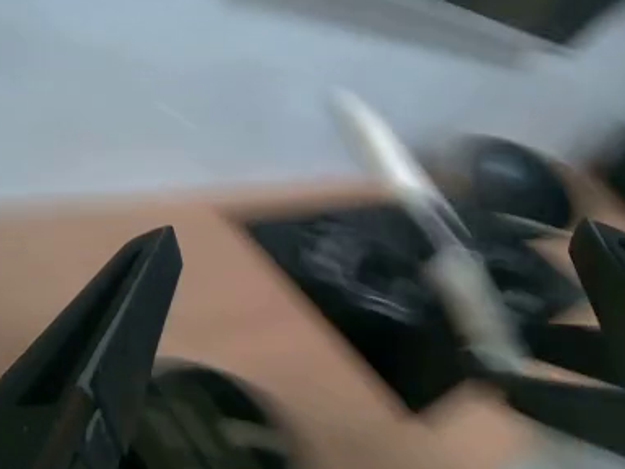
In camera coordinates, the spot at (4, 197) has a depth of 60.1 centimetres.
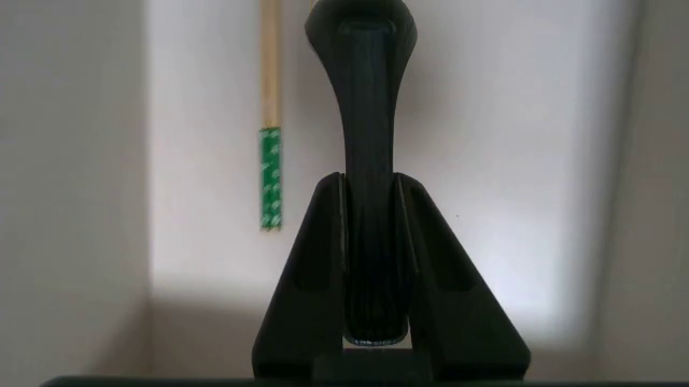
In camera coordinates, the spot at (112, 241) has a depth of 24.3 centimetres.
